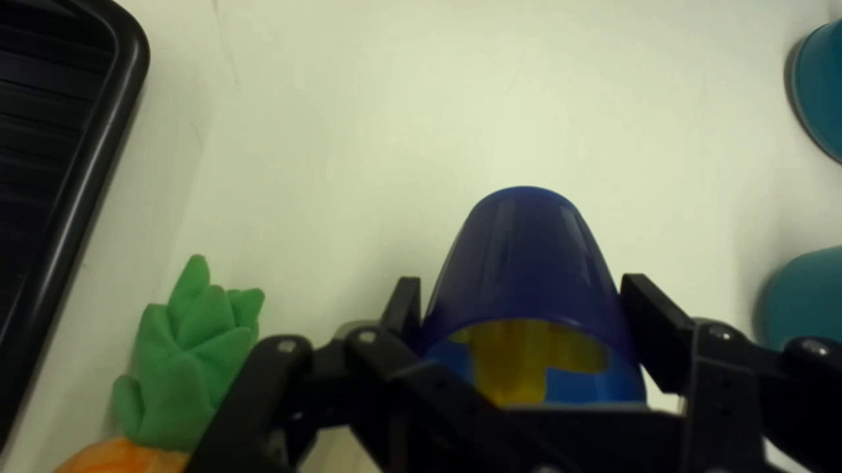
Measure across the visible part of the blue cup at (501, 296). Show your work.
Physical span ≈ 5.7 cm
Endpoints: (432, 296), (618, 296)
Span in the image = 618 − 432 = 186 px
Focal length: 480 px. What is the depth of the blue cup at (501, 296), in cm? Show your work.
Depth = focal length × physical span / span in the image = 480 × 5.7 / 186 = 14.7 cm
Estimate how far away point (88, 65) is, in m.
0.252
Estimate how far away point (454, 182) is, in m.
0.281
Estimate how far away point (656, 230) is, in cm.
30.6
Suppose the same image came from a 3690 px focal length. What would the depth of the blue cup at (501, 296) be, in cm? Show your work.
Depth = focal length × physical span / span in the image = 3690 × 5.7 / 186 = 113.1 cm
